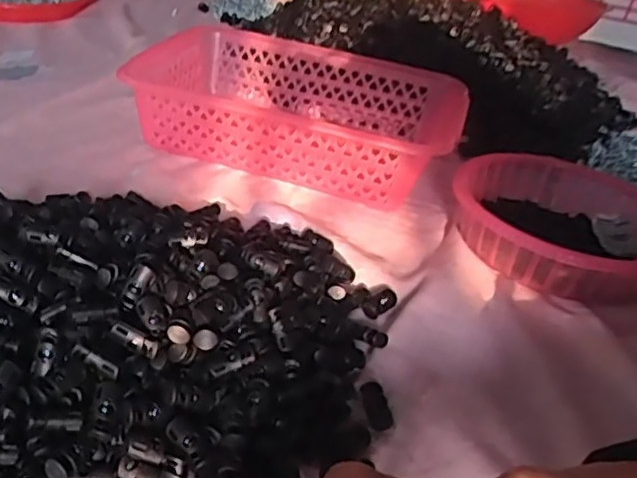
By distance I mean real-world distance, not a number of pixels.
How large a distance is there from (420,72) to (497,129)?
0.388 feet

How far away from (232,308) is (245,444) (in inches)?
3.24

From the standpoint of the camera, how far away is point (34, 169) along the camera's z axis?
54.2 centimetres

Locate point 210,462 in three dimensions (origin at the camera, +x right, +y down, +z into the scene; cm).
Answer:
(-5.2, 10.8, 30.2)

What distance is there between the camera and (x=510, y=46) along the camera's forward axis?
37.19 inches

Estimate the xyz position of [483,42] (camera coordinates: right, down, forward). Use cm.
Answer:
(20.6, -25.2, 89.5)

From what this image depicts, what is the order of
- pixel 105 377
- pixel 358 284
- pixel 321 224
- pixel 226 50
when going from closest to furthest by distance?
pixel 105 377 → pixel 358 284 → pixel 321 224 → pixel 226 50

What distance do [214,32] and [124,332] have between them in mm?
480

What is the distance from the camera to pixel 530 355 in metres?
0.447

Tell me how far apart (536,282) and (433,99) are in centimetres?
26.0

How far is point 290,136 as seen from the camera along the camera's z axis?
0.564 m

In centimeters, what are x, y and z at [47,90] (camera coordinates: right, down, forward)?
(-30.5, -16.9, 69.6)

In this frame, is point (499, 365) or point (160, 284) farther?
point (499, 365)

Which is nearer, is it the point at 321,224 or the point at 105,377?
the point at 105,377

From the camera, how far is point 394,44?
0.859 meters

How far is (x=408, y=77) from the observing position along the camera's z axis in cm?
69.6

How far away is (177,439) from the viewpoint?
0.299m

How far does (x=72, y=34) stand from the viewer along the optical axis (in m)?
0.868

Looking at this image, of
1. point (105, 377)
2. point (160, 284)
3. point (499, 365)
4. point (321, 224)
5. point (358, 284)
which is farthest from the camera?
point (321, 224)

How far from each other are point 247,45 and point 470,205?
1.109ft

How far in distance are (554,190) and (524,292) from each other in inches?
5.42

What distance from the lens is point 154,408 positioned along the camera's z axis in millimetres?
309

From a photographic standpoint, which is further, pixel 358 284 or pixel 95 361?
pixel 358 284
